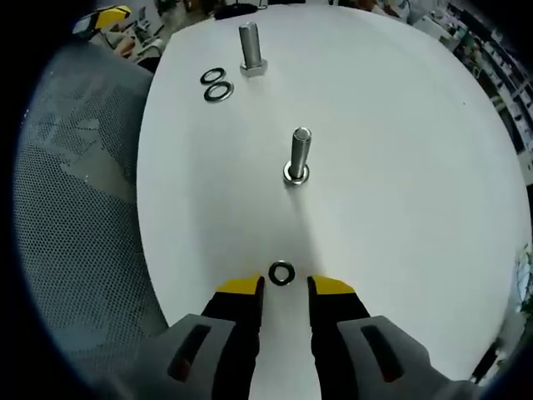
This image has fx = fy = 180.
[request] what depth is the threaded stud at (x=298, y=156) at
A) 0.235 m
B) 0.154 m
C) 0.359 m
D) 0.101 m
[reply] D) 0.101 m
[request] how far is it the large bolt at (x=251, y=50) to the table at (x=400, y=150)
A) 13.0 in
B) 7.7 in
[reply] B) 7.7 in
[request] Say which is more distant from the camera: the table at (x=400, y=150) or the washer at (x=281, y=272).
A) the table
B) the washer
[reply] A) the table
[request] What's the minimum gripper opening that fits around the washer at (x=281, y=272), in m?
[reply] 0.020 m.
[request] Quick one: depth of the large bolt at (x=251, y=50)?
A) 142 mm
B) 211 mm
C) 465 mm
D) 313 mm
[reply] A) 142 mm
